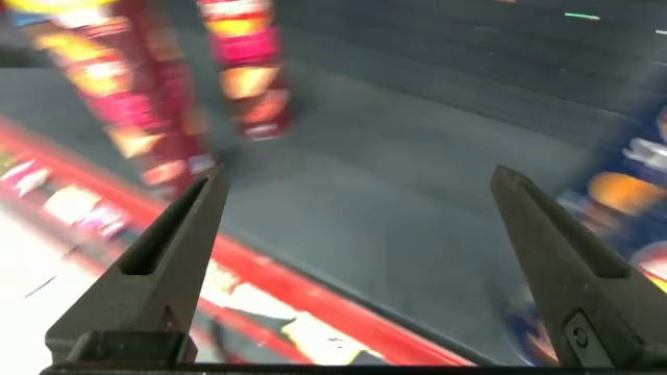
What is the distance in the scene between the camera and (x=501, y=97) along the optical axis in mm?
416

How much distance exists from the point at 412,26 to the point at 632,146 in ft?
0.842

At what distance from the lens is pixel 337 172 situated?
0.379m

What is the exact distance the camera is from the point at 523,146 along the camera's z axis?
16.13 inches

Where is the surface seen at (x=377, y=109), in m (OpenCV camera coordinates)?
(0.057, -0.104, 0.447)

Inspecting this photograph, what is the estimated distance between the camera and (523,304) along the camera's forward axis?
0.939 ft

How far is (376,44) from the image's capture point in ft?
1.446

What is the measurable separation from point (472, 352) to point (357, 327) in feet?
0.298

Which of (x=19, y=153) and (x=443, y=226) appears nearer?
(x=443, y=226)

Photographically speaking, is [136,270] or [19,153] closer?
[136,270]

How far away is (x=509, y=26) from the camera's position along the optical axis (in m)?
0.359

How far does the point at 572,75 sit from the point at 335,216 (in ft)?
0.971

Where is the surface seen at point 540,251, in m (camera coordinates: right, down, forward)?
(0.056, 0.017, 0.093)

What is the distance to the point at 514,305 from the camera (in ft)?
0.944

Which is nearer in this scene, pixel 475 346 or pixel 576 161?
pixel 475 346

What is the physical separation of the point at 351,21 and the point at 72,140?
1.241 feet

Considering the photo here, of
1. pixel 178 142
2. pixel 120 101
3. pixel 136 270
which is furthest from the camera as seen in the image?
pixel 178 142

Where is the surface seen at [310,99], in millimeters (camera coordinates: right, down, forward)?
(-32, -120, 458)

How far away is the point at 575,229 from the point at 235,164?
348 mm

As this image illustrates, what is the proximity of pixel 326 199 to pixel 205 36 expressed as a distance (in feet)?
1.291

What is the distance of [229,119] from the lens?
0.437 metres

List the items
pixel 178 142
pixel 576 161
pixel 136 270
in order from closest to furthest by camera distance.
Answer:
pixel 136 270 < pixel 178 142 < pixel 576 161

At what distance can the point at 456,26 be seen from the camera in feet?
1.254
